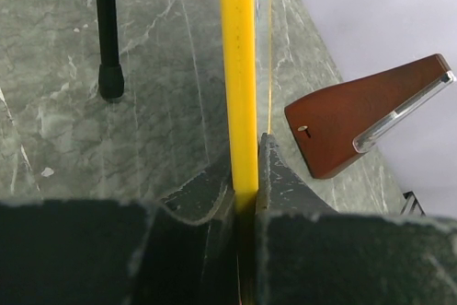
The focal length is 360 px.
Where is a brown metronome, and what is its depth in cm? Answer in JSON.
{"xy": [337, 122], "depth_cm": 44.5}
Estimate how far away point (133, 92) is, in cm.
30.6
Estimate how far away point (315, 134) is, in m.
0.46
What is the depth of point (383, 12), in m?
0.71
